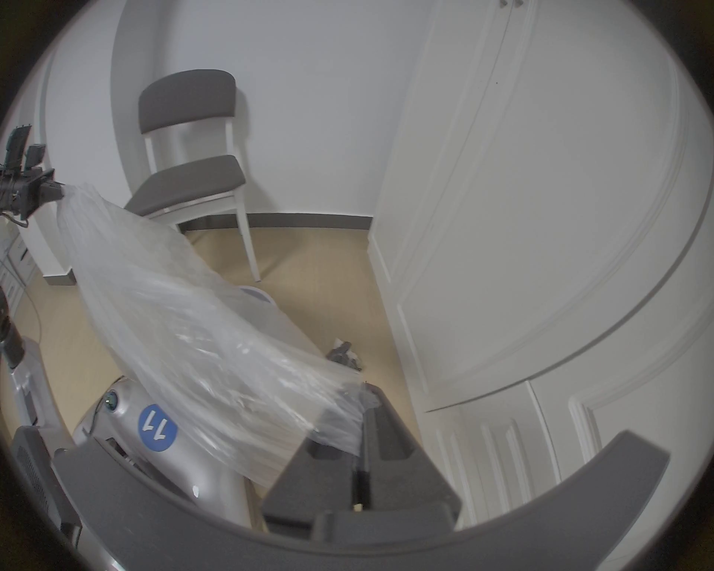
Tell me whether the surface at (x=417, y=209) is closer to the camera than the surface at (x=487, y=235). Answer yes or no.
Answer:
no
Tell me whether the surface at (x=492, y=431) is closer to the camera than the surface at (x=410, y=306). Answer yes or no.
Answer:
yes
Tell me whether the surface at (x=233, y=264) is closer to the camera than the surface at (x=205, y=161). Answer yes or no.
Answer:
no
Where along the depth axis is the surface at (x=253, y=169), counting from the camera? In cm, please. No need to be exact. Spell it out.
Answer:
seventy-seven centimetres
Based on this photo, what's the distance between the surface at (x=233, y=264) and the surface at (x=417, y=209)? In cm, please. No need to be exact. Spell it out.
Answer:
eighty-one centimetres
